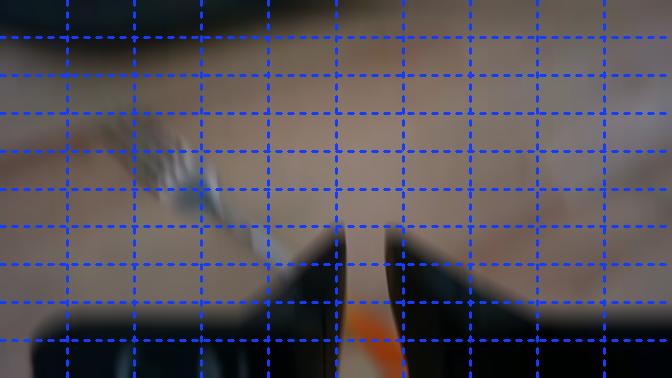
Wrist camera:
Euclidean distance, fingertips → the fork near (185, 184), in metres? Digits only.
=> 0.094
